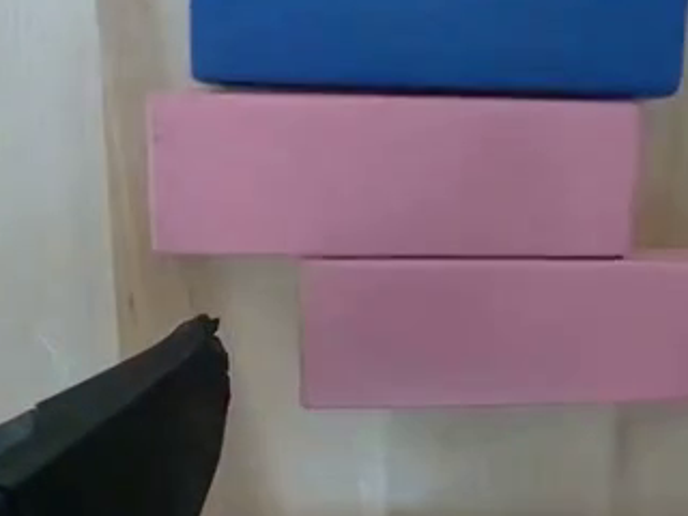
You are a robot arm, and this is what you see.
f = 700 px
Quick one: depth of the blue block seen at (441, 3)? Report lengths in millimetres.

It's roughly 101mm from the lens.

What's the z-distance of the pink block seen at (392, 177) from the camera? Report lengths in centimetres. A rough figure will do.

Maybe 10cm.

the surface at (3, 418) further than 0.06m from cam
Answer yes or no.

Yes.

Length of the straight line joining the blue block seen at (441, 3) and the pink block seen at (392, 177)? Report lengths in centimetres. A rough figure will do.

3cm or so.

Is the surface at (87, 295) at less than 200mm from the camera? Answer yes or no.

Yes.

